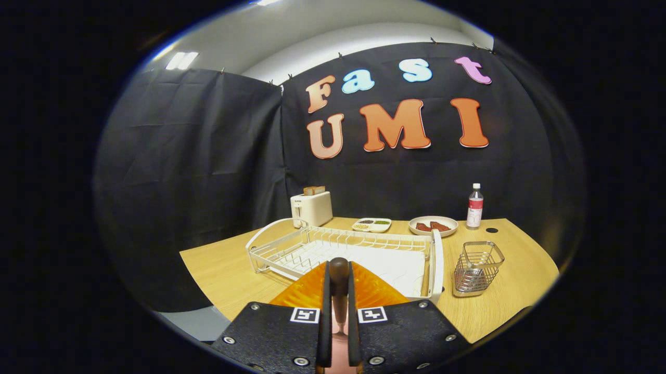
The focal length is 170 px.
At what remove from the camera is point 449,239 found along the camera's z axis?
0.444 meters

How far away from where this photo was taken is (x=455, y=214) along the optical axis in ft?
2.163

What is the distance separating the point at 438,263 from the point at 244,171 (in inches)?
42.85

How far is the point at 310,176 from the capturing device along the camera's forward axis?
42.43 inches

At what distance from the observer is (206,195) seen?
0.768 meters

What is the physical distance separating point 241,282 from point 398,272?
0.364 meters

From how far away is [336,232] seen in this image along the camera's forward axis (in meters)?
0.464

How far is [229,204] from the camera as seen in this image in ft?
2.880

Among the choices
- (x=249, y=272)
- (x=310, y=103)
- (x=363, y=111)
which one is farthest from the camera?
(x=310, y=103)

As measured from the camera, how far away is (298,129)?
42.26 inches

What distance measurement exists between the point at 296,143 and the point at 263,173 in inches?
12.63

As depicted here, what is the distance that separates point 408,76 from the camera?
2.126 ft

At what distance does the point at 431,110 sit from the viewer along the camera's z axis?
63.9 centimetres

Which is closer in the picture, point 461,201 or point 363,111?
point 461,201

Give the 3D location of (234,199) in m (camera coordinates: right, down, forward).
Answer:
(-0.632, 0.036, 0.905)

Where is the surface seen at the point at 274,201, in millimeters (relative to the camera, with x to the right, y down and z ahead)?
(-420, 59, 1074)

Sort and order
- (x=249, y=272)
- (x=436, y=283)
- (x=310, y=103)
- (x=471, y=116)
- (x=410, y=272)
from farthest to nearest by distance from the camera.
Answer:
(x=310, y=103)
(x=471, y=116)
(x=249, y=272)
(x=410, y=272)
(x=436, y=283)

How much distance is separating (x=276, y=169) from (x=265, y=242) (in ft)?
2.247

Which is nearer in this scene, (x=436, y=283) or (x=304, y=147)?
(x=436, y=283)

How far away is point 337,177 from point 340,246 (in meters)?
0.570

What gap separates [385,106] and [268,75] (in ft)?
4.461

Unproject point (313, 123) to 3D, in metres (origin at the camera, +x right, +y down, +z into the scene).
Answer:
(-0.160, -0.520, 1.006)

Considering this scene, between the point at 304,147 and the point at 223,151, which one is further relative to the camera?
the point at 304,147
